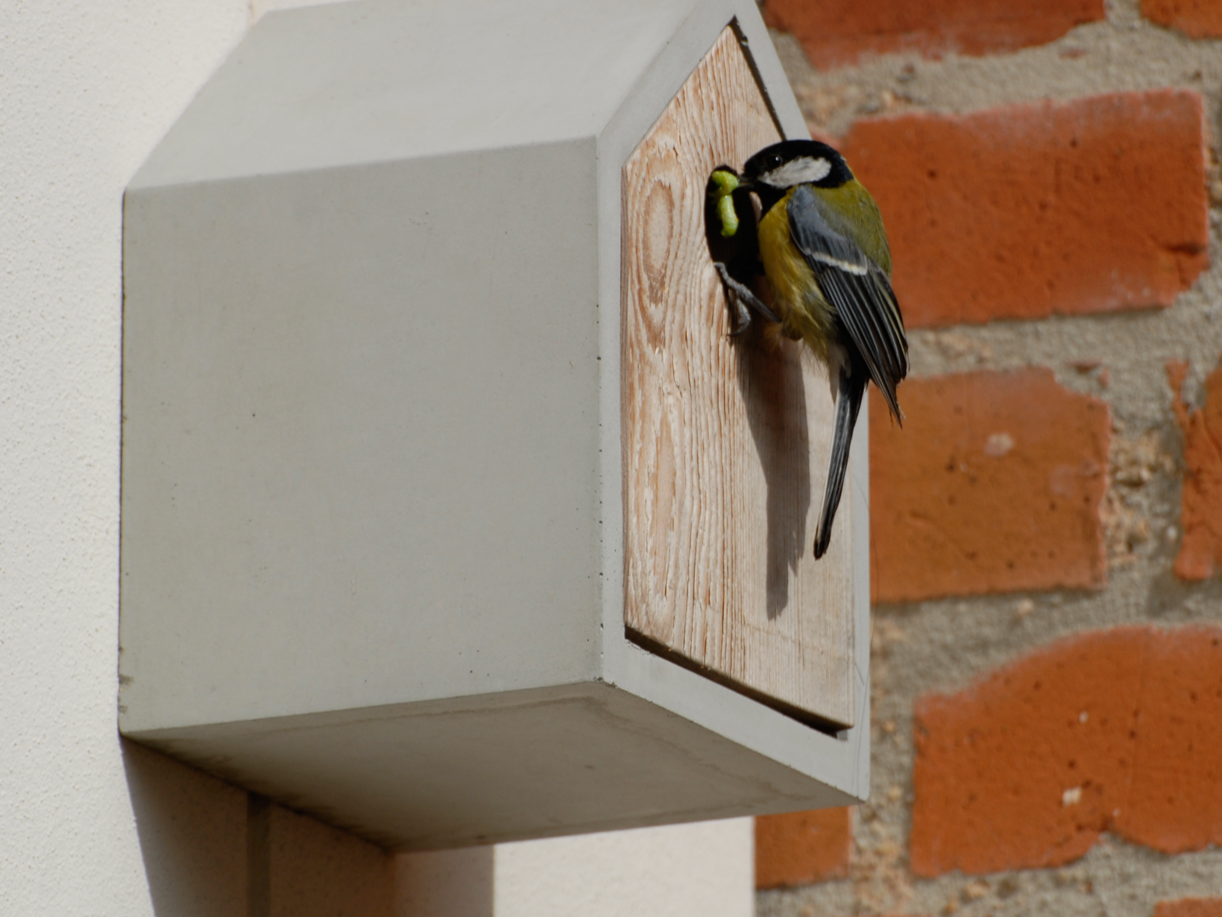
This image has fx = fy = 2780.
Question: the camera and the great tit at (822, 280) less than 10 inches apart? Answer yes or no.
Answer: no

Question: please estimate depth for the birdhouse at (486, 427)
Report lengths in inches.
Answer: 30.0 inches

Question: From where this photo was taken, how far away is point (1181, 441) in inches?
Answer: 44.8 inches

Question: If I'm looking through this camera, how far away is point (0, 117) in inches?
Answer: 29.6 inches

